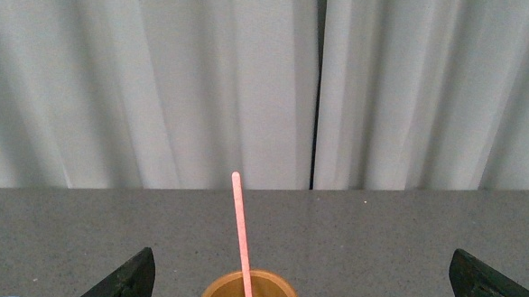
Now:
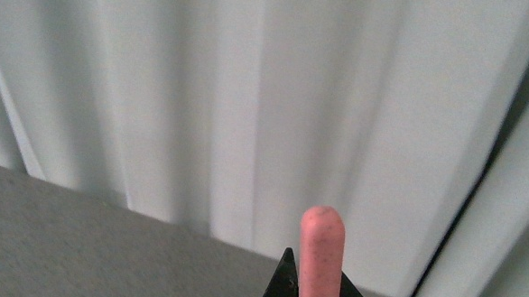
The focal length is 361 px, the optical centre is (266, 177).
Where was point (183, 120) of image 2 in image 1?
[101, 100]
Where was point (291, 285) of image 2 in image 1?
on the gripper
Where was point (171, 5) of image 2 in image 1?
[72, 11]
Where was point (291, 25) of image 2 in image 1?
[161, 6]
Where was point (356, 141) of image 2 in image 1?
[229, 81]
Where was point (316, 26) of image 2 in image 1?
[178, 4]
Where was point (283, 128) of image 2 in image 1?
[176, 83]
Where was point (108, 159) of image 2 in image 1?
[43, 154]
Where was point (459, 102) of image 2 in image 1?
[278, 32]
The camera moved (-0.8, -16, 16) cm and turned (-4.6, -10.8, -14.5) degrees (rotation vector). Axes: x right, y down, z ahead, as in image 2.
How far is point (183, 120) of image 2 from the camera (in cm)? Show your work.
Same point in image 1: (101, 100)
Lens distortion: small
Without the rotation = (101, 100) rotated by (4.6, 10.8, 14.5) degrees = (201, 45)
Disparity in y = 45 - 120 = -75 px
Pixels from centre = 45 - 177 = -132 px
Depth = (focal length · move down - pixels from centre · move ahead) / disparity = (361 · (-16) - (-132) · 16) / (-75) = (-5776 - (-2112)) / (-75) = -3664 / (-75) = 48.9 cm
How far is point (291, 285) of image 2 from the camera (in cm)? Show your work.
Same point in image 1: it moves with the camera, so can't triangulate
Estimated depth ≈ 8.0 cm
